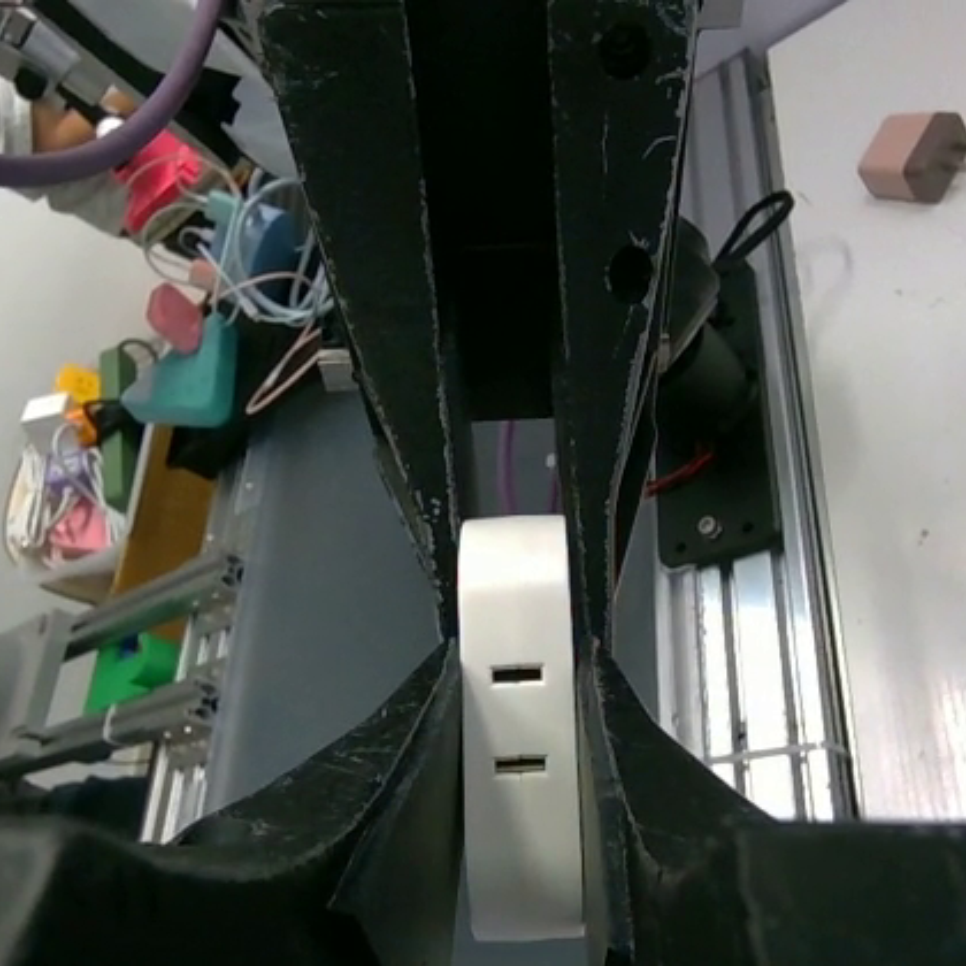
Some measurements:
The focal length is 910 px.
Given a 0.9 inches finger opening, is the brown plug narrow enough? Reply YES or NO.
NO
In which direction, left or right, would the brown plug need to slide to be horizontally centred in this wrist-camera image?
left
